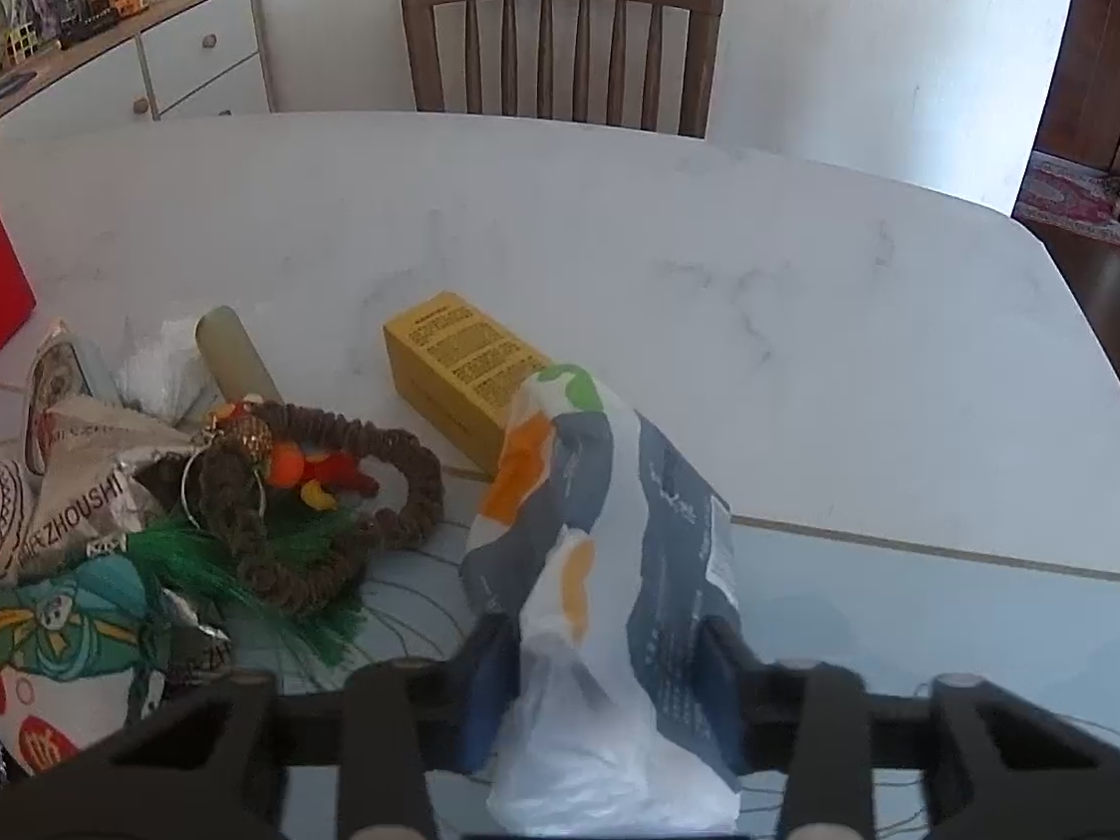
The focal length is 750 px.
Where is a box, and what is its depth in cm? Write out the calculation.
Pixel: (461, 366)
Edges: (426, 417), (494, 320)
Size in the image = sqrt((494 - 426)^2 + (417 - 320)^2) = 118 px
True size: about 4.0 cm
Depth = focal length * true size / size in the image = 750 * 4.0 / 118 = 25.4 cm
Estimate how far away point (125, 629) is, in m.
0.149
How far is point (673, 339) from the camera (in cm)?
29.2
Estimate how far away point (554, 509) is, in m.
0.147
